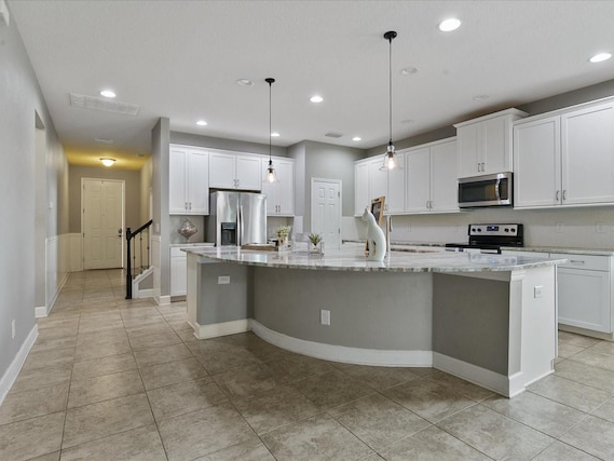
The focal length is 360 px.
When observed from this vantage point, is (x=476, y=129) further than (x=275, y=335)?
Yes

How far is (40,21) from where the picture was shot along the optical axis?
2.71 meters

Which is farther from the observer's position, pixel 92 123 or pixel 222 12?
pixel 92 123

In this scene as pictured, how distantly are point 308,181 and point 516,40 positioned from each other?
397cm

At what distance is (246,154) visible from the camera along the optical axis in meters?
6.26

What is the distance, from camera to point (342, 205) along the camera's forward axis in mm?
6967

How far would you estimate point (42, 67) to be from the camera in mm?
3483

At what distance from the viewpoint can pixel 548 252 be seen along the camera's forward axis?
12.6 ft

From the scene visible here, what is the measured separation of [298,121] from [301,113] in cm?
36

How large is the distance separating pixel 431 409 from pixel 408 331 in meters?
0.69

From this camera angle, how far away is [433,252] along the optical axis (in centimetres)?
345

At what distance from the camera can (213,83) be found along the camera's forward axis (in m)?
3.88

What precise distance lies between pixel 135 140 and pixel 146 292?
2.76m

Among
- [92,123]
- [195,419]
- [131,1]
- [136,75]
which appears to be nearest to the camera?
[195,419]

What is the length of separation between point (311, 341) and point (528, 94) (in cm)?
377

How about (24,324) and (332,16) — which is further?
(24,324)

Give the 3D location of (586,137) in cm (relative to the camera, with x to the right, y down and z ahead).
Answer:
(292, -97, 377)

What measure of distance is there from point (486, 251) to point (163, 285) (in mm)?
4442

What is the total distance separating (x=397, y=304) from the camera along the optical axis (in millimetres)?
2772

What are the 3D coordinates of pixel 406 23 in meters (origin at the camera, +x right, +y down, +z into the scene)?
(0.75, -1.57, 2.74)

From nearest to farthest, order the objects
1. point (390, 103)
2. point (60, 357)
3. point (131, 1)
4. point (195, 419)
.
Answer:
point (195, 419)
point (131, 1)
point (60, 357)
point (390, 103)

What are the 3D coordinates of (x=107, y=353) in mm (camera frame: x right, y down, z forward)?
(-1751, 1080, 3183)

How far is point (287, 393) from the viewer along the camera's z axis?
237cm
